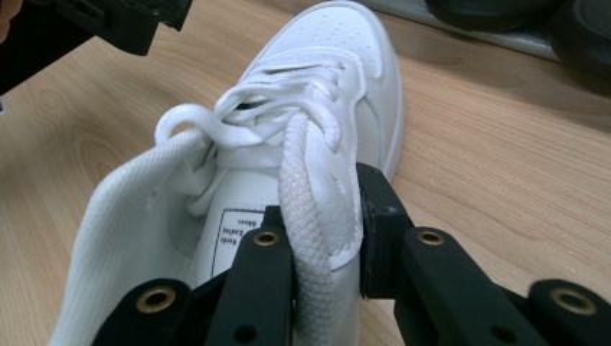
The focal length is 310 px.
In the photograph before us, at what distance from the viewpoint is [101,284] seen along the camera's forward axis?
8.2cm

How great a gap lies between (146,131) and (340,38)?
0.571 ft

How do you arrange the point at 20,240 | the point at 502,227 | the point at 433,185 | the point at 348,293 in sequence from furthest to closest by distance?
the point at 20,240 → the point at 433,185 → the point at 502,227 → the point at 348,293

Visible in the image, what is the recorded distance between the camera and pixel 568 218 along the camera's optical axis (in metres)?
0.15

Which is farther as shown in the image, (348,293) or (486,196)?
(486,196)

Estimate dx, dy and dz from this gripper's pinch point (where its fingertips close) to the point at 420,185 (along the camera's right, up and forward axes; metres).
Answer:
(0.055, 0.000, 0.060)

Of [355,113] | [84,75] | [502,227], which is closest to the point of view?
[355,113]

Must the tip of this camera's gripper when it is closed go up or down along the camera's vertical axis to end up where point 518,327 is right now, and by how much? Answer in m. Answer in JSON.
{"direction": "down", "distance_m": 0.017}

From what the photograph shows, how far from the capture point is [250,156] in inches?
4.31

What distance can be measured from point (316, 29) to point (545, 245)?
0.16 metres

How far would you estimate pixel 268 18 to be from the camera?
1.006 ft

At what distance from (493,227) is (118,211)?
0.519ft

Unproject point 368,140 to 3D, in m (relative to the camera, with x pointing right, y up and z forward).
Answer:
(0.028, 0.014, 0.137)

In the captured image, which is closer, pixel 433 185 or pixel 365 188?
pixel 365 188

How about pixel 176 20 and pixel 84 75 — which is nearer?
pixel 176 20

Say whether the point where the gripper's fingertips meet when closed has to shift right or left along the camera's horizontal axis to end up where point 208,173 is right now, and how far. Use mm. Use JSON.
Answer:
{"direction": "left", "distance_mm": 43}

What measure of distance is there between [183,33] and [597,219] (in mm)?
362

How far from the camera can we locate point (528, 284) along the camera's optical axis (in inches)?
5.32

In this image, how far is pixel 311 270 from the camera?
0.07 meters

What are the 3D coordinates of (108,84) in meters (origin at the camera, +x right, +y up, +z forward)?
(-0.192, 0.087, 0.305)

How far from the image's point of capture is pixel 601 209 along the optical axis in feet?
0.48

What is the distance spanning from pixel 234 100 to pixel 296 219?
67 millimetres

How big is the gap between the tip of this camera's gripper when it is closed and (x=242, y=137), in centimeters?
3.6

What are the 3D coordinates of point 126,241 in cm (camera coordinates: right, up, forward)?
(-4.9, -1.9, 8.6)

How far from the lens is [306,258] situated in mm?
70

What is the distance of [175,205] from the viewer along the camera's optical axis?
100 mm

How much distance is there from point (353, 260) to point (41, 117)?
0.36m
